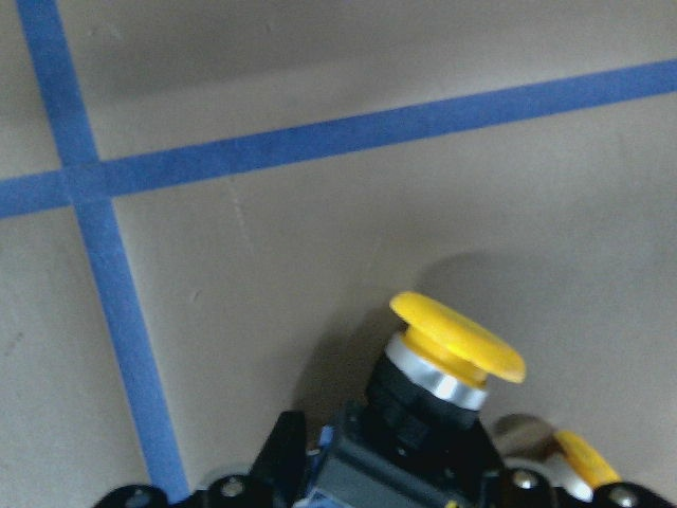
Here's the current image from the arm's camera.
**Question:** How far is the surface at (x=571, y=346) located from the surface at (x=450, y=300)?
**Answer:** The vector from the surface at (x=571, y=346) to the surface at (x=450, y=300) has a length of 1.8 inches.

**Question:** Could you work out the distance between the surface at (x=327, y=52) and the surface at (x=332, y=343)?
**Answer:** Going straight from the surface at (x=327, y=52) to the surface at (x=332, y=343) covers 3.4 inches.

**Question:** Quick one: depth of the surface at (x=38, y=349)?
**Answer:** Along the camera's viewing axis, the surface at (x=38, y=349) is 5.4 inches out.

**Question:** How far into the scene is the surface at (x=571, y=346), counting from the camera?
**Answer:** The surface at (x=571, y=346) has a depth from the camera of 6.4 inches.

